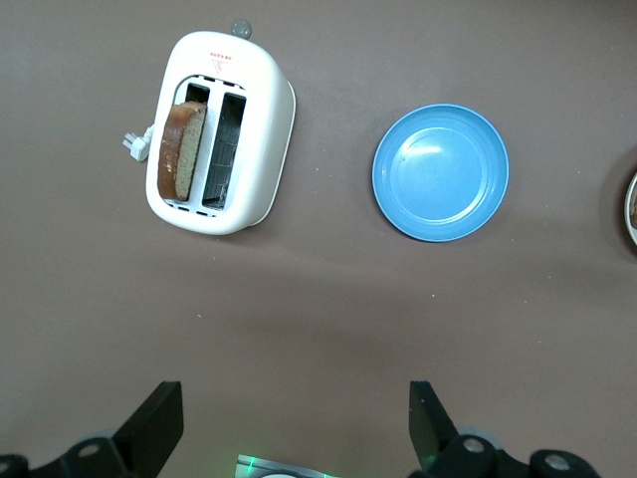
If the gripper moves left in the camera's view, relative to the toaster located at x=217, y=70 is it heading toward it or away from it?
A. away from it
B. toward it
B
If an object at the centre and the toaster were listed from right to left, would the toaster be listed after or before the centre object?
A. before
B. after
B
